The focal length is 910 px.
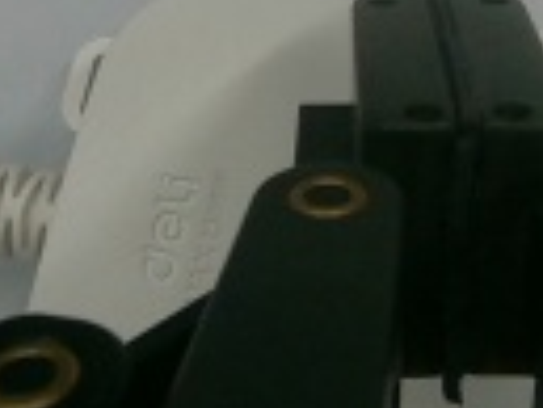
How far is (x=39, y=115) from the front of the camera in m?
0.151

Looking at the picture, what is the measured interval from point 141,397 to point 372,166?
28 millimetres

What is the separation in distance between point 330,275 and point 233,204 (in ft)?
0.158

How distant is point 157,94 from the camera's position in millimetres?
117

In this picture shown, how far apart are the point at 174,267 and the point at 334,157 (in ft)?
0.102

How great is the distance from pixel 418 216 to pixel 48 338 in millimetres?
33

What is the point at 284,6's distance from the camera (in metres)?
0.118

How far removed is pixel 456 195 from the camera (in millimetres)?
79

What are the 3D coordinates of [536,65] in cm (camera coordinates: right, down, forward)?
(2.6, -1.3, 8.5)

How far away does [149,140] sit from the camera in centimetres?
11.6

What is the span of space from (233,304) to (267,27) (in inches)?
2.42

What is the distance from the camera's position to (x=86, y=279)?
0.370 feet

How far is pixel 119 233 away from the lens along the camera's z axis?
11.3 cm

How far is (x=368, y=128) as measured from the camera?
0.079 metres

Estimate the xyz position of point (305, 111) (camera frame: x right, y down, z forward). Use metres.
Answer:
(0.004, -0.010, 0.097)

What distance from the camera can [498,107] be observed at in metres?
0.079

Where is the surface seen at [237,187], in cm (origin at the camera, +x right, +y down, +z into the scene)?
(-0.4, -0.2, 11.4)
